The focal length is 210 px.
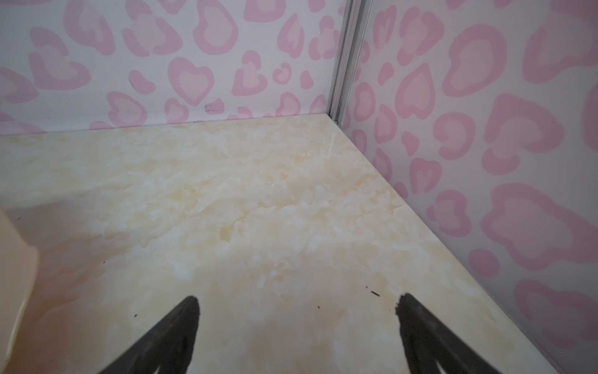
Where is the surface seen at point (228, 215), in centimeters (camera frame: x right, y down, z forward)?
(-8.1, 3.1, 24.8)

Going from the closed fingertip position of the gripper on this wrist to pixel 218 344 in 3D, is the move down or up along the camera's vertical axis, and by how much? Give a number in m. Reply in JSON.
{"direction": "down", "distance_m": 0.063}

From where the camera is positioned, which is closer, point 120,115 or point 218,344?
point 218,344

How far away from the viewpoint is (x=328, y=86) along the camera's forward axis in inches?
18.51

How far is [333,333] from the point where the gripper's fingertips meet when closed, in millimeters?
107

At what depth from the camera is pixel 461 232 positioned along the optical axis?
29.3 cm

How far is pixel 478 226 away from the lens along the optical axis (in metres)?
0.27

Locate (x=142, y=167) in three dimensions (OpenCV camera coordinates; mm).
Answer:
(-213, -25, 288)

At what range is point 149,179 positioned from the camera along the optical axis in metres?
0.28

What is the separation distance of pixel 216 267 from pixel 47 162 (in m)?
0.28

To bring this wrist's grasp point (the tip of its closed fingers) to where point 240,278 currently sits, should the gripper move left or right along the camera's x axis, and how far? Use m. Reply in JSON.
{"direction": "left", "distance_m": 0.052}

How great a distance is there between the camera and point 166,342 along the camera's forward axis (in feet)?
0.23

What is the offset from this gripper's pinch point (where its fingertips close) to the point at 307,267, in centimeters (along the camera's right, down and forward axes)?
(1.2, 2.6, 11.8)

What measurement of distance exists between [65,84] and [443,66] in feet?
1.81

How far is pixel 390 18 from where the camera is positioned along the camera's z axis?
1.125 ft

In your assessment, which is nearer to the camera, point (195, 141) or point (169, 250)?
point (169, 250)

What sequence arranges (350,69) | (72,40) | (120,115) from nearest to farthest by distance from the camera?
1. (72,40)
2. (120,115)
3. (350,69)

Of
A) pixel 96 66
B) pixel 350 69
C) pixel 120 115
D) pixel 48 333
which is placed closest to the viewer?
pixel 48 333

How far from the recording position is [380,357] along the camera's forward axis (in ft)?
0.54

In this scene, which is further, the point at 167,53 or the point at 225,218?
the point at 167,53

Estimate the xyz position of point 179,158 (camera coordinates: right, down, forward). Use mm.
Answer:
(-174, -40, 310)

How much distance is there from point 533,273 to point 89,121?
656 mm

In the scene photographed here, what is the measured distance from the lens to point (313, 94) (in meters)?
0.47

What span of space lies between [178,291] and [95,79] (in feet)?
1.16

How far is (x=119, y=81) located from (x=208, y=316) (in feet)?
1.24

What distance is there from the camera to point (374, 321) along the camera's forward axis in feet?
0.60

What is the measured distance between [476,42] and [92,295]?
0.46 metres
